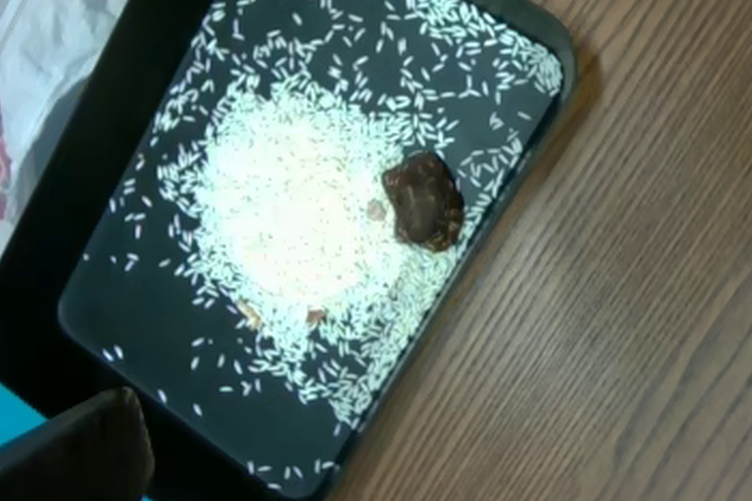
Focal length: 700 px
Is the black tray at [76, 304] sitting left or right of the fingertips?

left

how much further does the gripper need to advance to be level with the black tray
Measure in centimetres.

22.5

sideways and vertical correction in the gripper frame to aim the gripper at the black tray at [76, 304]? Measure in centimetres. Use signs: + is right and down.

-20.9, 13.9

